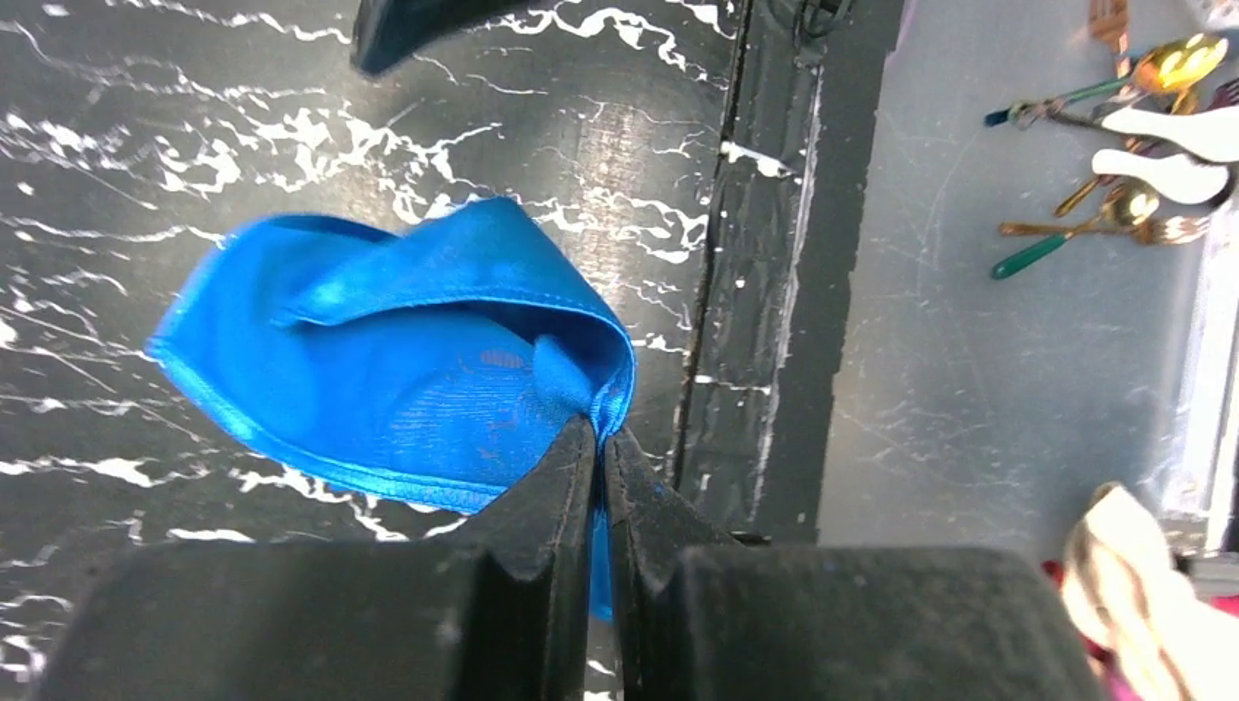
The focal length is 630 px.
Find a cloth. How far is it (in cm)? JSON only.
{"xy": [1137, 612], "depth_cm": 51.7}
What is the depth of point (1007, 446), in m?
0.55
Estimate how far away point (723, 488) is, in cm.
47.6
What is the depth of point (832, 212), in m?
0.49
